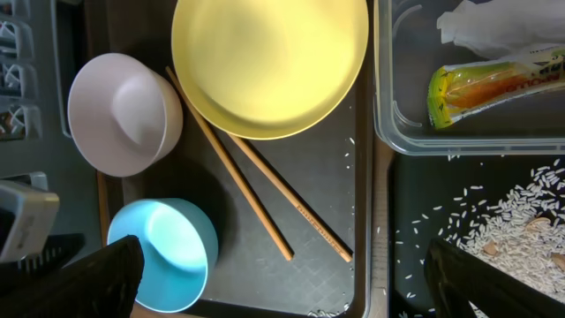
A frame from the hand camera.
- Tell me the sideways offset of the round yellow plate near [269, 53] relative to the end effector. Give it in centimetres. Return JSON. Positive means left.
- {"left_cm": 1.1}
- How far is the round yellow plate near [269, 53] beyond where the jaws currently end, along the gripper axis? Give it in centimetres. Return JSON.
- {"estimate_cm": 21.8}
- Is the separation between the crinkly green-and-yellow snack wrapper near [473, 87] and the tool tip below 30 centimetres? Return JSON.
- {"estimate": true}
